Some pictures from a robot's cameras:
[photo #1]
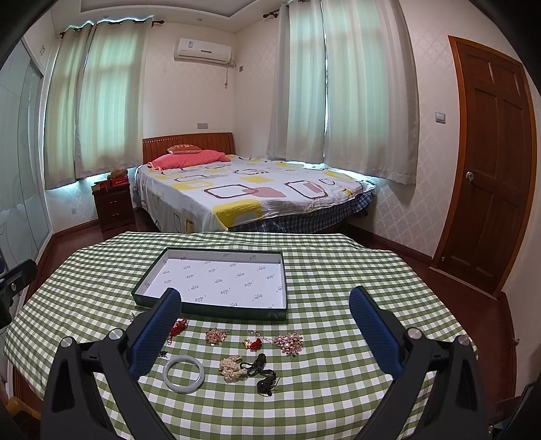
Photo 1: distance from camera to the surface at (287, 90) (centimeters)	186
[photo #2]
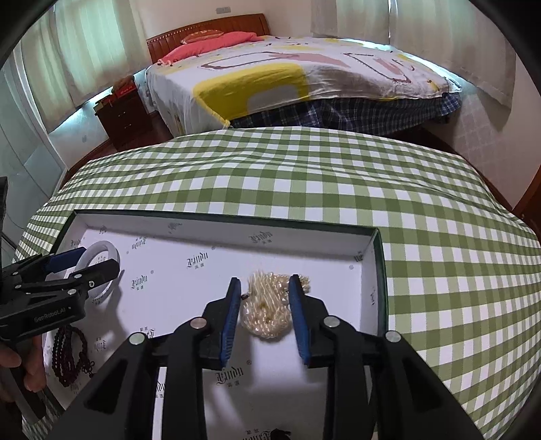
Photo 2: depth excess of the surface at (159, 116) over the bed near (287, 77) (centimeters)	147
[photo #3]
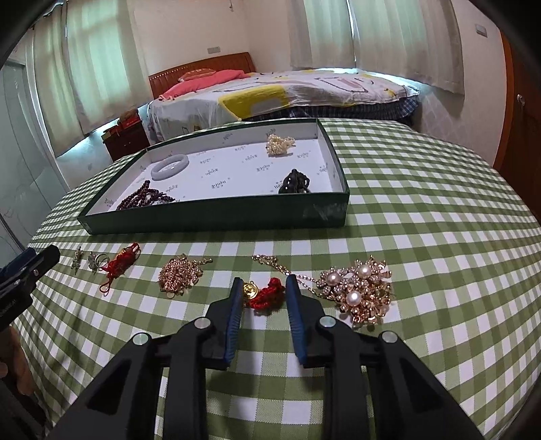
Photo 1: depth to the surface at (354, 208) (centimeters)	147
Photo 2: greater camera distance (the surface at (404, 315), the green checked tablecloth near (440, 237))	green checked tablecloth near (440, 237)
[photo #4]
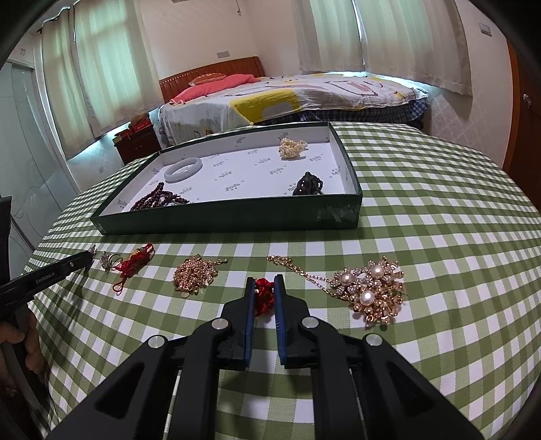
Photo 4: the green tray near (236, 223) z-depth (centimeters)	18
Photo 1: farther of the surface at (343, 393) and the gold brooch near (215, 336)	gold brooch near (215, 336)
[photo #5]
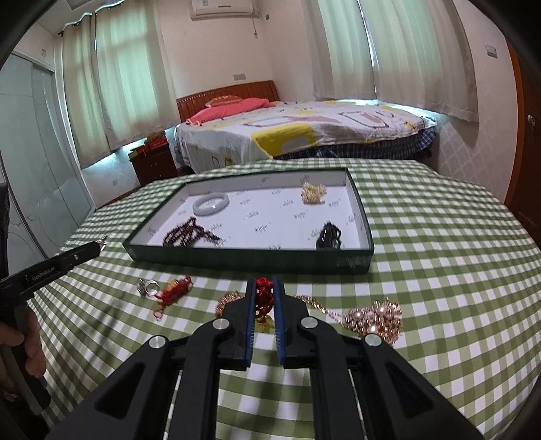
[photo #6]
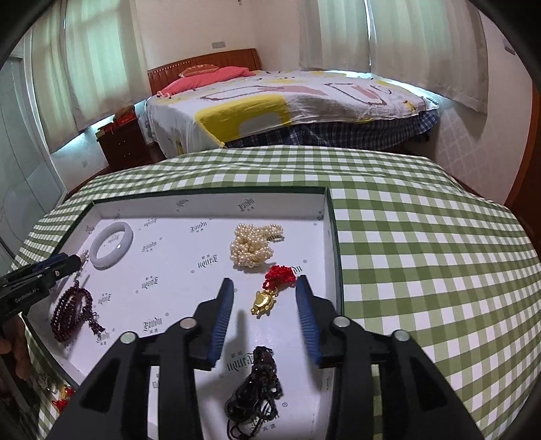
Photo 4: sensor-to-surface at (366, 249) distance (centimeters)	15
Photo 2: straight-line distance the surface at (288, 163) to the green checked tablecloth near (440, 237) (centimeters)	18
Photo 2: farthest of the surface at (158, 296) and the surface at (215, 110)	surface at (215, 110)
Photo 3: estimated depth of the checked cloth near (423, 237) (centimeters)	14
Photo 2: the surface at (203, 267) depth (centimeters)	16
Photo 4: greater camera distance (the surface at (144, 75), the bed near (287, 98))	surface at (144, 75)
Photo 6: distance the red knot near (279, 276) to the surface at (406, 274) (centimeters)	11
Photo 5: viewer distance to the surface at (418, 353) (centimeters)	11
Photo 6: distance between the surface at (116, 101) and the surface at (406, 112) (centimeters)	249
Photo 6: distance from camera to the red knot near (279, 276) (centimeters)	15
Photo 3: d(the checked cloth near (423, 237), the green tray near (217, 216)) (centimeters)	18
